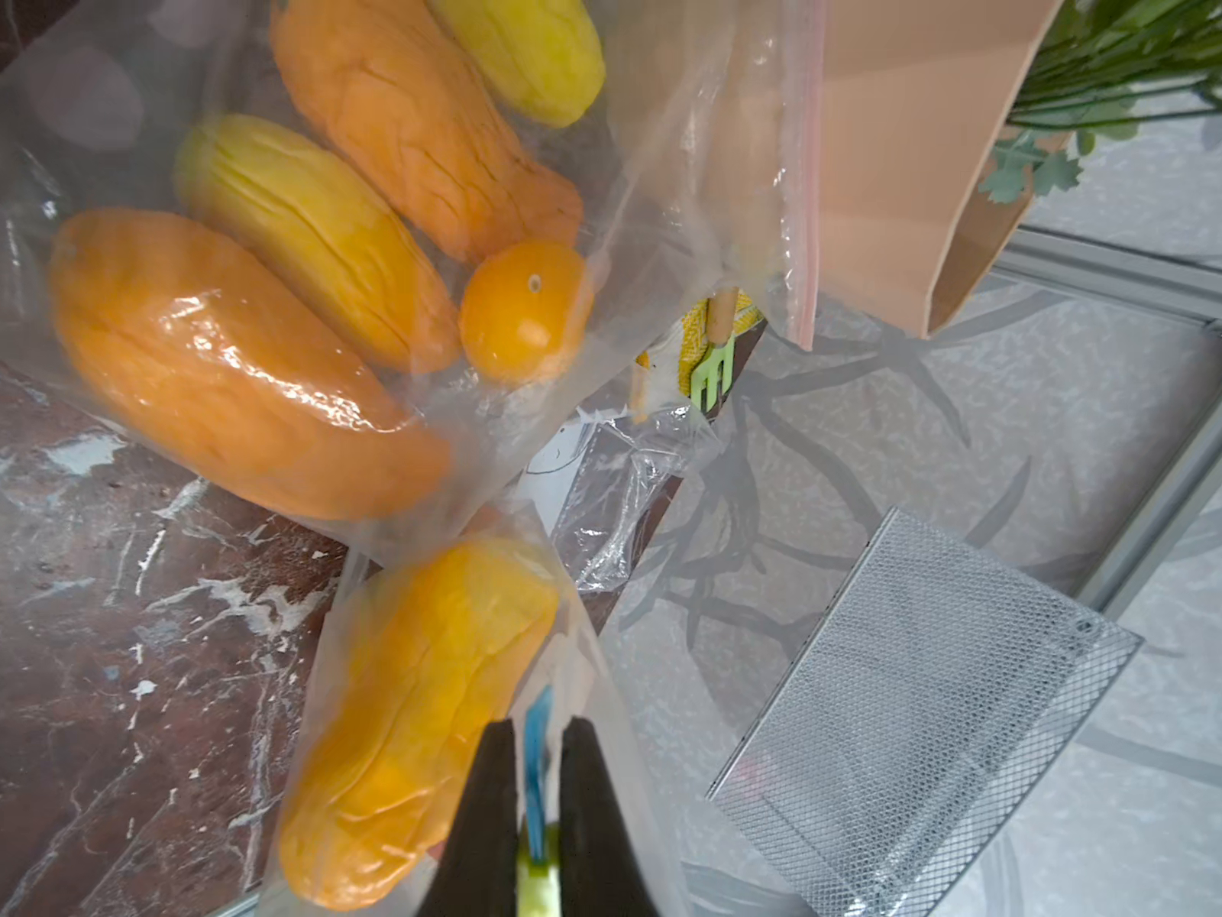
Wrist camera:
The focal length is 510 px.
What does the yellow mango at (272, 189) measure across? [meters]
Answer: 0.043
